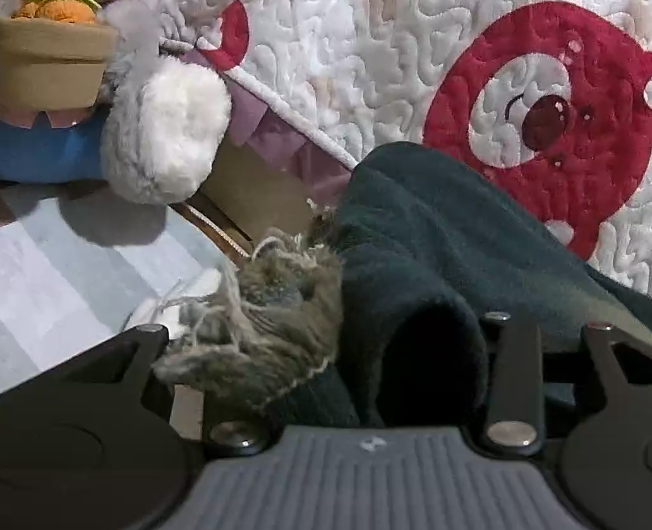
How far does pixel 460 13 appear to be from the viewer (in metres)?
0.34

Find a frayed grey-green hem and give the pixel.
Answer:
(271, 321)

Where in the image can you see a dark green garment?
(461, 240)

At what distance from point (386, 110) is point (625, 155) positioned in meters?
0.21

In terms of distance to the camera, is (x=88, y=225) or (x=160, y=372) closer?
(x=160, y=372)

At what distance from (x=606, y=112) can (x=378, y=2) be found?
0.701ft

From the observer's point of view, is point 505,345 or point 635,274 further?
point 635,274

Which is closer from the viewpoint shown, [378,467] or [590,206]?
[378,467]

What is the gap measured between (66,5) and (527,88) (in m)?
0.34

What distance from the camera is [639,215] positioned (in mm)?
332

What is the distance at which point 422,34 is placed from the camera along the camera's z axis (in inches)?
13.78

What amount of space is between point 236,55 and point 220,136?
6.8cm

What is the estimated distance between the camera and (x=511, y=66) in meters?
0.34

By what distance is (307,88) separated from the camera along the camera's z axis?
1.215 feet

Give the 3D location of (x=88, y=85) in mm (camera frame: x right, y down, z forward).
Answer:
(-148, -103, 248)

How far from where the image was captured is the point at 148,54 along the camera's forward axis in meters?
0.30

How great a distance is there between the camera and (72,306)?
11.63 inches

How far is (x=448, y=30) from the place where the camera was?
342mm

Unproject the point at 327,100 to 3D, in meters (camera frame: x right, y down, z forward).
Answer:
(0.000, -0.136, 0.377)
